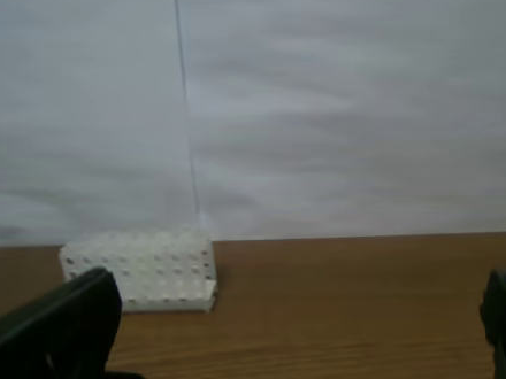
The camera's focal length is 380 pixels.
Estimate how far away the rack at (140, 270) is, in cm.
47.7
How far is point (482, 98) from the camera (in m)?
0.586
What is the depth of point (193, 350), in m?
0.421
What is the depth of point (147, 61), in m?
0.584
